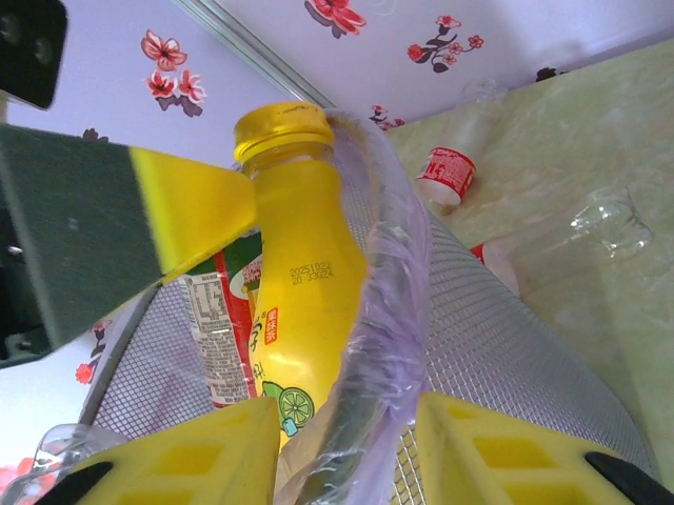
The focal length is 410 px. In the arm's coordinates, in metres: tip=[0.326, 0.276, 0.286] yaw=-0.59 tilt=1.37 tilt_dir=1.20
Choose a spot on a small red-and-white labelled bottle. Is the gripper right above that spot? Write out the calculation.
Small red-and-white labelled bottle: at (448, 175)
Spot straight below the gripper: (347, 413)
Error right in the picture: about -0.033 m (as if seen from straight overhead; perspective puts the point's pixel right of the landing spot)
Error up in the picture: about 0.380 m
Picture right, in the arm's axes = (cos(yaw), sin(yaw)) = (cos(-0.59), sin(-0.59)) = (0.831, -0.556)
Picture up, in the arm's axes = (-sin(yaw), cos(yaw)) = (0.556, 0.831)
Move = error right * picture right + error up * picture up = -0.033 * (0.831, -0.556) + 0.380 * (0.556, 0.831) = (0.184, 0.334) m
Target = tip + move = (0.326, 0.276) + (0.184, 0.334) = (0.510, 0.610) m
Length of the move = sqrt(0.184^2 + 0.334^2) = 0.381 m
Lined up (within 0.02 m)? 0.381 >= 0.02, so no
